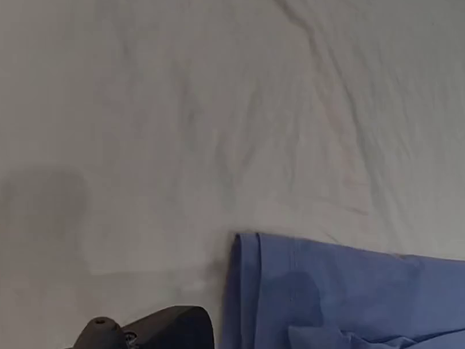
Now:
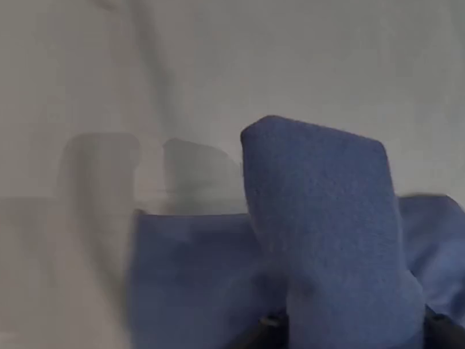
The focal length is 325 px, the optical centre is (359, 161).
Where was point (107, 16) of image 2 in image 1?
[302, 41]
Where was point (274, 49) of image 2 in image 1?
[411, 106]
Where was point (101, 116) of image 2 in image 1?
[309, 122]
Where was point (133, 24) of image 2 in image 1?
[322, 55]
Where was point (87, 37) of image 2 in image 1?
[289, 51]
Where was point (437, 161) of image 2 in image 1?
out of view
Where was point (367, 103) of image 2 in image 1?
[462, 160]
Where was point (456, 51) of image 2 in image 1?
out of view
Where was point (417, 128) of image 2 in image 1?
out of view
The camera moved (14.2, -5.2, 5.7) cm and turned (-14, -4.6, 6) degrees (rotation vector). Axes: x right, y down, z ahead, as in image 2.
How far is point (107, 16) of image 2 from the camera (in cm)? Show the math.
In image 1: (302, 41)
Lens distortion: too large to triangulate
Depth by eye ≈ 17.7 cm
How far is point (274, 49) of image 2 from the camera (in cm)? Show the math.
In image 1: (411, 106)
Lens distortion: too large to triangulate
Depth by eye ≈ 25.6 cm
